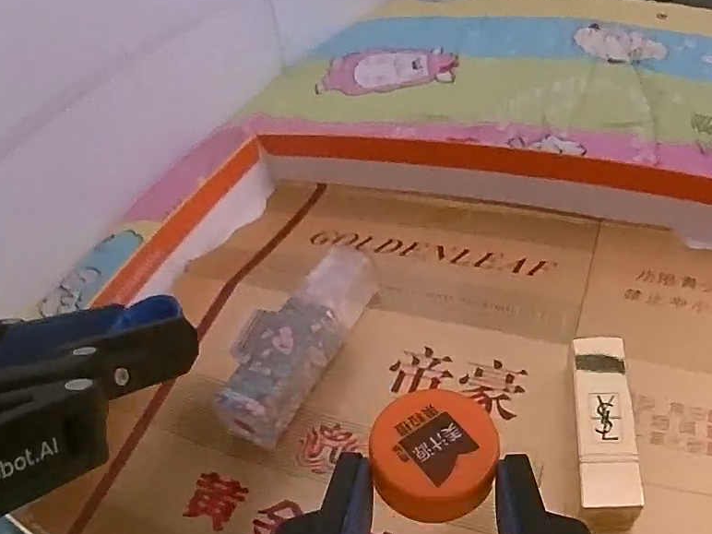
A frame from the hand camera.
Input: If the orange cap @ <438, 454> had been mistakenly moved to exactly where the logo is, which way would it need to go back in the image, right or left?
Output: left
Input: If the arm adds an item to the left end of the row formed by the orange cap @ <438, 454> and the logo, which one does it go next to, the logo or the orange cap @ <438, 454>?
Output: the orange cap
